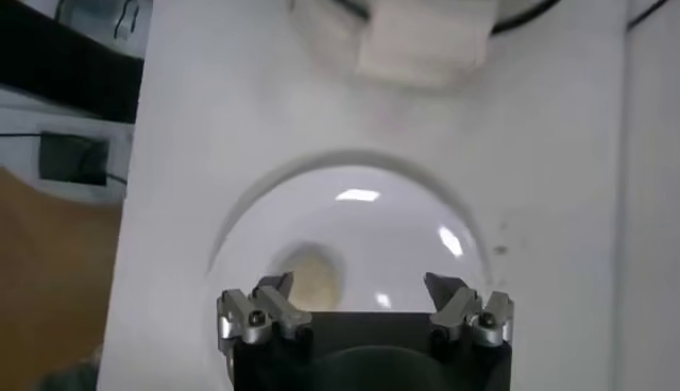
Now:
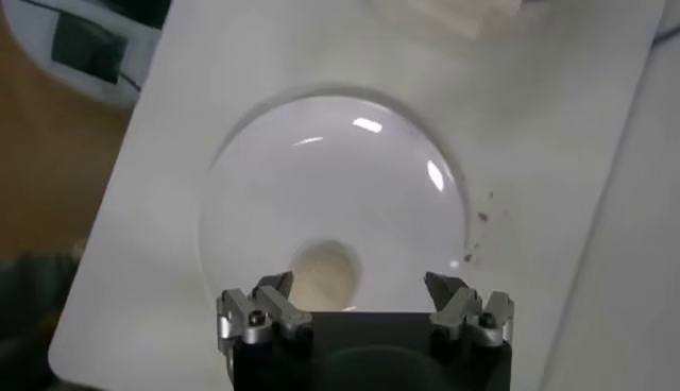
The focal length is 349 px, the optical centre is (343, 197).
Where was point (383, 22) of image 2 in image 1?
[362, 69]
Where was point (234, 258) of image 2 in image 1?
hidden
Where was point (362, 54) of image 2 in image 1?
[349, 107]
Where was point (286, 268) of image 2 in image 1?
hidden
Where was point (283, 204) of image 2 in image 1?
[302, 283]
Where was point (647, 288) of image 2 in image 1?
out of view
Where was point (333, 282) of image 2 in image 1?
hidden
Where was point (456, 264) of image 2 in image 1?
hidden
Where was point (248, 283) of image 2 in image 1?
hidden
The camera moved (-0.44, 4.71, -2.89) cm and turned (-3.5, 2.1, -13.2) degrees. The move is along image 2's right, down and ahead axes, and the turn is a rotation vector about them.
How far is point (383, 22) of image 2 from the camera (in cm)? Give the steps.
In image 1: (362, 69)
Lens distortion: small
With the camera's turn undone = (362, 69) rotated by (3.5, -2.1, 13.2) degrees = (381, 51)
Shift in y = 51 - 22 = 29 px
Pixels from centre = 51 - 197 = -146 px
Depth = (focal length * move down - pixels from centre * move ahead) / shift = (349 * 4.71 - (-146) * (-2.89)) / 29 = (1643.79 - 421.94) / 29 = 1221.85 / 29 = 42.1 cm
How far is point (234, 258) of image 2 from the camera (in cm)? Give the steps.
In image 1: hidden, so can't triangulate
Depth by eye ~ 40.4 cm
